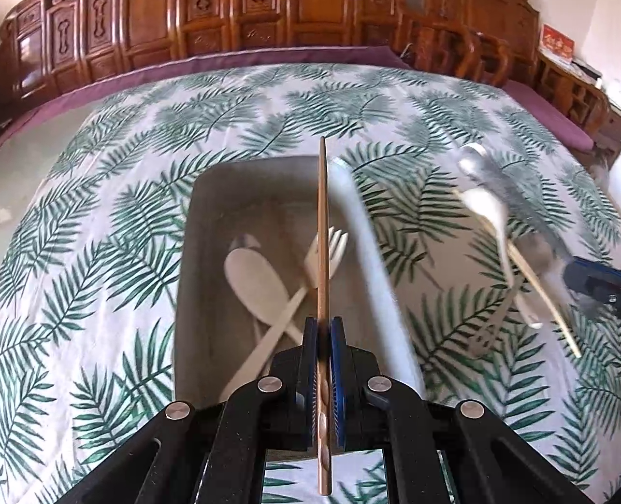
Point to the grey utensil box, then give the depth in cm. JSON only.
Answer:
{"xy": [246, 180], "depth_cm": 24.2}

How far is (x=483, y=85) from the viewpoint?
1.883 ft

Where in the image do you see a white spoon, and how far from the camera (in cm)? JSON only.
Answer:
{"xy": [253, 281], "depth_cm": 20.2}

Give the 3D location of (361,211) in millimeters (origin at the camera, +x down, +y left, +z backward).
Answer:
(-28, -35, -201)

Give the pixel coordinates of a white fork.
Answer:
(336,256)

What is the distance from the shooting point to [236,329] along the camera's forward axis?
200 mm

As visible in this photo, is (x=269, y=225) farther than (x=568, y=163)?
No

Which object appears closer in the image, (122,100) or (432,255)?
(432,255)

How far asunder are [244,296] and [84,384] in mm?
153

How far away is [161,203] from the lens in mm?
272

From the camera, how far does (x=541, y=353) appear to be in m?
0.188

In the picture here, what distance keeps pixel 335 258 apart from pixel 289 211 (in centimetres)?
6.9

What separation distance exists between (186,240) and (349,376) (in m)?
0.141

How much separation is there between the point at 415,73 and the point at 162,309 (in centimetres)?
65.9

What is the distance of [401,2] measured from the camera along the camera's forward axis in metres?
0.865

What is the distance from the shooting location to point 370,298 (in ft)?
0.678

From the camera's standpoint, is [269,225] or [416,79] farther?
[416,79]

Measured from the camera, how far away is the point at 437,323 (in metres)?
0.208

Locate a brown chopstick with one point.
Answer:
(322, 232)

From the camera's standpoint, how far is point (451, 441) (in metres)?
0.061

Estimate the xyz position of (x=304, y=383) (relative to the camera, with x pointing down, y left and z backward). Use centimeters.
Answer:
(3.9, 0.2, -8.1)
